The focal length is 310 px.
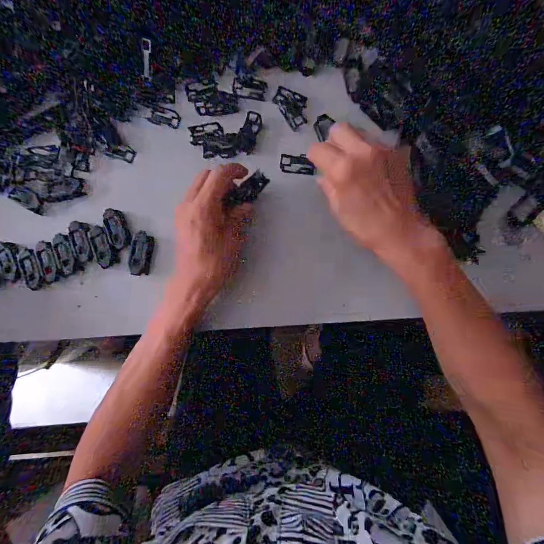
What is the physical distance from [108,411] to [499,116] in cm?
50.2

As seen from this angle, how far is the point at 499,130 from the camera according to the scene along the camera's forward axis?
32.7 centimetres

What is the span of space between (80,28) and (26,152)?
0.159 metres

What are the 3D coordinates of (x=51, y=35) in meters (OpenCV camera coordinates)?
(-0.250, -0.269, 0.349)

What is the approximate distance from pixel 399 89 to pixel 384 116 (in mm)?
35

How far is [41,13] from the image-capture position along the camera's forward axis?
1.119ft

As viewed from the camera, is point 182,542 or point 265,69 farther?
point 265,69

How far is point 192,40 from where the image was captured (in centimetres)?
35.9

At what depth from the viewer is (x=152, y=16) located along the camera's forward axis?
1.142 ft

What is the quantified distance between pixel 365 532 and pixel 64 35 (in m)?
0.571

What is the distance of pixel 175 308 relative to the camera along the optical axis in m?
0.300

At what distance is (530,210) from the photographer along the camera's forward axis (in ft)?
1.087

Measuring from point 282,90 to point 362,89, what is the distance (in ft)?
0.308

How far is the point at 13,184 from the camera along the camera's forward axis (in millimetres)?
379

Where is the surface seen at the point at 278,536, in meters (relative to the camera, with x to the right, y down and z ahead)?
(0.005, 0.200, 0.231)

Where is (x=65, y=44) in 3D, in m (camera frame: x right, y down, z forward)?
(-0.236, -0.260, 0.351)

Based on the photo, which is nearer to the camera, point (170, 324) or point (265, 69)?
point (170, 324)

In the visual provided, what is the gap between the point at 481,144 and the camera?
0.334 m

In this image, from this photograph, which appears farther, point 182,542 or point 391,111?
point 391,111

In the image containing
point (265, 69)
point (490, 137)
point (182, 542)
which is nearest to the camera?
point (182, 542)

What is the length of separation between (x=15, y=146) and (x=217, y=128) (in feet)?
0.833

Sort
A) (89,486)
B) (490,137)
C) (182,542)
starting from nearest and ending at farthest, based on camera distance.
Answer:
1. (182,542)
2. (89,486)
3. (490,137)

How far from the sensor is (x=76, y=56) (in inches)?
13.97
